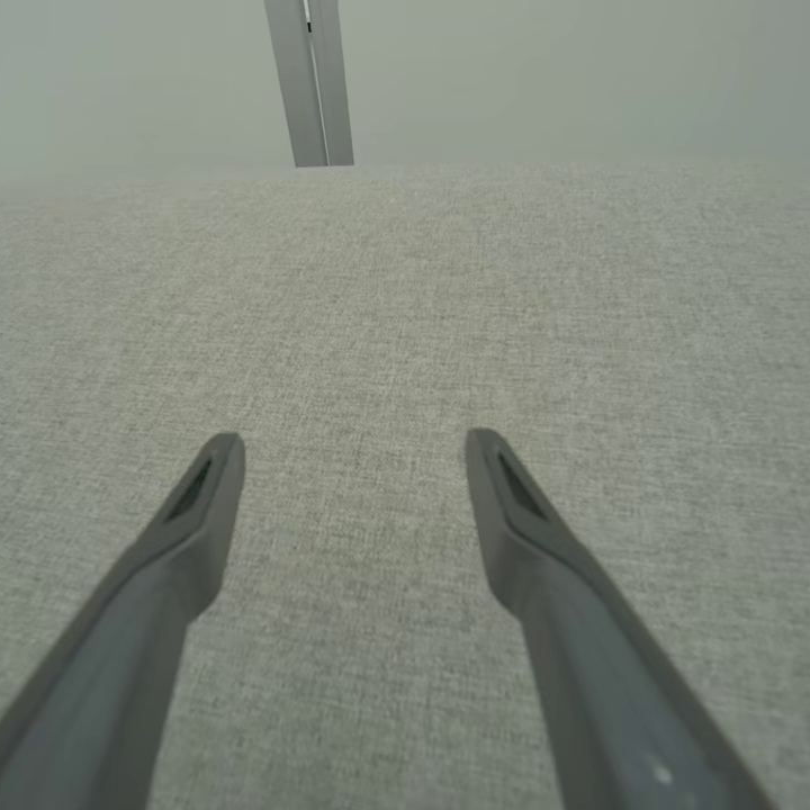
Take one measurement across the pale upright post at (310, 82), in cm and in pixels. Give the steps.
Real size ~ 7.1 cm
Opposite edges: (280, 85), (345, 79)
Size in pixels = sqrt((345 - 280)**2 + (85 - 79)**2) = 65 px
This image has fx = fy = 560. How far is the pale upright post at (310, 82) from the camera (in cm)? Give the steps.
Distance = focal length * real size / size in pixels = 560 * 7.1 / 65 = 61.2 cm
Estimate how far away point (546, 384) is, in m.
0.160
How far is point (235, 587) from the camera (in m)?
0.129
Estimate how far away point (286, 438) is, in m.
0.158
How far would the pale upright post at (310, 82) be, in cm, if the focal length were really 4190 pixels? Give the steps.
Distance = focal length * real size / size in pixels = 4190 * 7.1 / 65 = 457.7 cm
